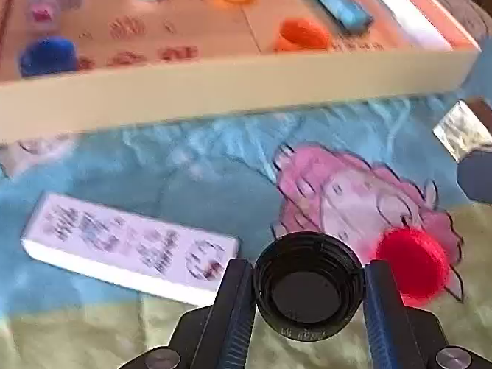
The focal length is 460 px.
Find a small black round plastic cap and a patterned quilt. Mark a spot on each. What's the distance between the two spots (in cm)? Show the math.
Small black round plastic cap: pixel (308, 295), depth ≈ 12.0 cm
Patterned quilt: pixel (100, 181), depth ≈ 16.7 cm
Difference across the image ≈ 8.8 cm
Depth difference = 16.7 - 12.0 = 4.7 cm
Distance = √(difference across the image² + depth difference²) = √(8.8² + 4.7²) = 10.0 cm
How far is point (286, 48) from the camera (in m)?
0.24
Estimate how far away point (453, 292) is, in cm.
17.0
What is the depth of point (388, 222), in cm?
18.7
